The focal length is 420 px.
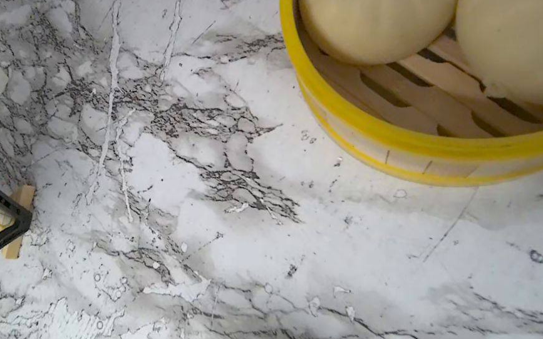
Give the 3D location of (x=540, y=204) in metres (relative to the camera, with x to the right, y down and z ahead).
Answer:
(0.125, 0.016, 0.248)

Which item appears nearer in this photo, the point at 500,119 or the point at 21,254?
the point at 500,119

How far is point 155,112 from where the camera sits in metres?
0.296

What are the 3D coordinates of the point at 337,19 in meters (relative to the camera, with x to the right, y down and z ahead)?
(0.029, -0.069, 0.220)

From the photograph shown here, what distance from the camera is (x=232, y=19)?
0.975 ft

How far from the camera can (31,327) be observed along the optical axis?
11.27 inches

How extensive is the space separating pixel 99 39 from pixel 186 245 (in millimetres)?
174

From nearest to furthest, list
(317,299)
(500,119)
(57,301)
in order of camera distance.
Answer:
(500,119)
(317,299)
(57,301)

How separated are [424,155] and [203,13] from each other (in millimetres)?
182

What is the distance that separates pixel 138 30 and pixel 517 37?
0.768 ft

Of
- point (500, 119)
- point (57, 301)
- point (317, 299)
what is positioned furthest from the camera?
point (57, 301)

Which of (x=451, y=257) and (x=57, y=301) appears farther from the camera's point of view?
(x=57, y=301)

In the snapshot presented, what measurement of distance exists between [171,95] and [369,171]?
0.456 feet

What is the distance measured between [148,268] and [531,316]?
0.206m

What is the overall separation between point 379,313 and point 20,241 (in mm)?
259

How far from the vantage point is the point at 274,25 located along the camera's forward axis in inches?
11.42

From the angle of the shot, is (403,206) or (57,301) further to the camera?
(57,301)

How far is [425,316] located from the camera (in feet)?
0.811

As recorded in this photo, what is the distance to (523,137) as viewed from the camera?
0.192 m

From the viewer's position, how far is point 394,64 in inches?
9.72

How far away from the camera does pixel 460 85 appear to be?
0.238 m

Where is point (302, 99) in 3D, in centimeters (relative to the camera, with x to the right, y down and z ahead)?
(1.6, -4.2, 27.8)

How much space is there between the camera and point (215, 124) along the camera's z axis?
28.6 centimetres
